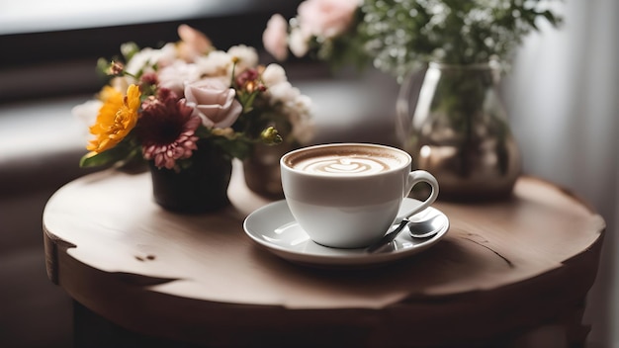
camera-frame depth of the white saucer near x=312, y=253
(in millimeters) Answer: roughly 754 millimeters
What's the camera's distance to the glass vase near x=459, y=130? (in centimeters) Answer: roughly 94.3 centimeters
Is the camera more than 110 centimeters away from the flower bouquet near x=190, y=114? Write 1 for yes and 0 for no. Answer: 0
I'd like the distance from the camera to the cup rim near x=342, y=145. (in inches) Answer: roughly 33.1 inches
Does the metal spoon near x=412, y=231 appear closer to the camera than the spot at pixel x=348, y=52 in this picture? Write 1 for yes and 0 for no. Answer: 1
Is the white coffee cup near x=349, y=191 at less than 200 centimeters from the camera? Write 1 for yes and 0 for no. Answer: 1
